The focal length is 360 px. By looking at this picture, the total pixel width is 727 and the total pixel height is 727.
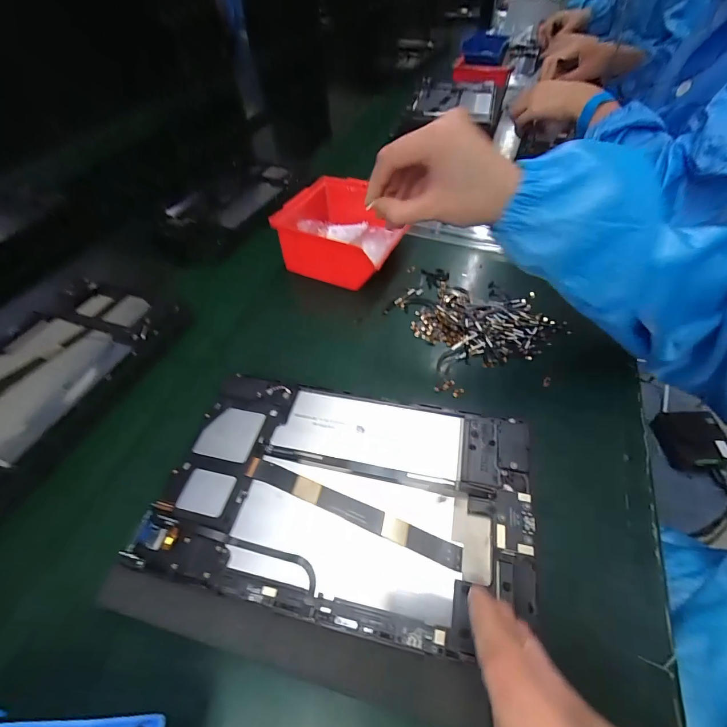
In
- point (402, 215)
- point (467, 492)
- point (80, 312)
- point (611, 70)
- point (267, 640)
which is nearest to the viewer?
point (267, 640)

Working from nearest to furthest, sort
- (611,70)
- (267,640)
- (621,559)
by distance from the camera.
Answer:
1. (267,640)
2. (621,559)
3. (611,70)

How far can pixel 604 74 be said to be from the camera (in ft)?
2.045

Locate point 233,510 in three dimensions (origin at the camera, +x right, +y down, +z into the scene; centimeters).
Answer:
(-8.5, 9.6, 23.4)

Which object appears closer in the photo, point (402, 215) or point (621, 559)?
point (402, 215)

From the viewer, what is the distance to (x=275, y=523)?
0.229 metres

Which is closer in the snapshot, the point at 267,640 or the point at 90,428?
the point at 267,640

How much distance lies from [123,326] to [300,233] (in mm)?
202

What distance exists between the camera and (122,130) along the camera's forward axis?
89.0cm

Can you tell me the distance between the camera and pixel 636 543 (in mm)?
321

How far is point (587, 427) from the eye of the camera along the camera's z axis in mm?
351

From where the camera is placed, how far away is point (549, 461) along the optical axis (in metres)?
0.362

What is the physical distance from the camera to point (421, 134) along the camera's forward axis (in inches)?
9.46

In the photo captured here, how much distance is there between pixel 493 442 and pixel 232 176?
544mm

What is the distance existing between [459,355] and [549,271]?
0.354ft

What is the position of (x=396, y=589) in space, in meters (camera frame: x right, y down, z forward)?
(0.019, 0.127, 0.202)

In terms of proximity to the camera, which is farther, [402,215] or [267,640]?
[402,215]

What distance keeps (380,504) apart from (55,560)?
206 millimetres

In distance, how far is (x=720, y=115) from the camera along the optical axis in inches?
15.75

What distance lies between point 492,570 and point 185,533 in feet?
0.611

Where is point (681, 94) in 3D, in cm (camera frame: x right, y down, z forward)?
(46.7, -39.5, 52.7)

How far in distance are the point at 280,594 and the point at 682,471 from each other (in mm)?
598

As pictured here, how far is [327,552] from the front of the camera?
21.8cm
